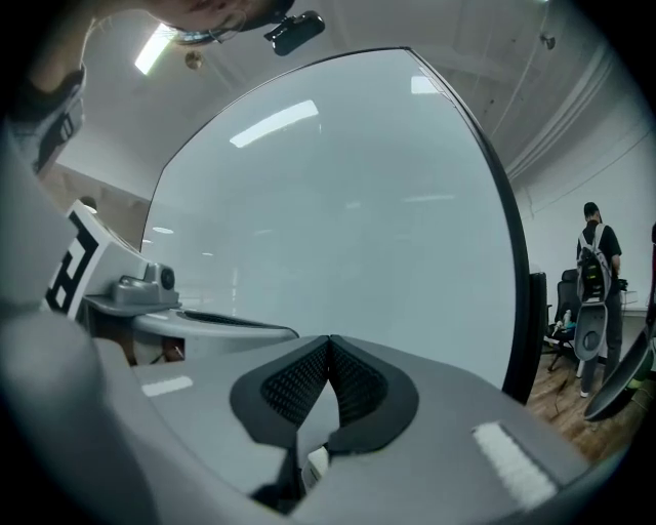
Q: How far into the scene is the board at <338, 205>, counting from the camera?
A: I'd estimate 17.6 cm.
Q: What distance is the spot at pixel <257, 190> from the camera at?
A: Around 22.5 cm.
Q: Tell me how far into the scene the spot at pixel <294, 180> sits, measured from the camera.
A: Close to 20.4 cm.
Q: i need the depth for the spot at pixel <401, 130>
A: The spot at pixel <401, 130> sits about 15.7 cm away.
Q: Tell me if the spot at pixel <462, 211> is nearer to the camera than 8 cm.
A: no
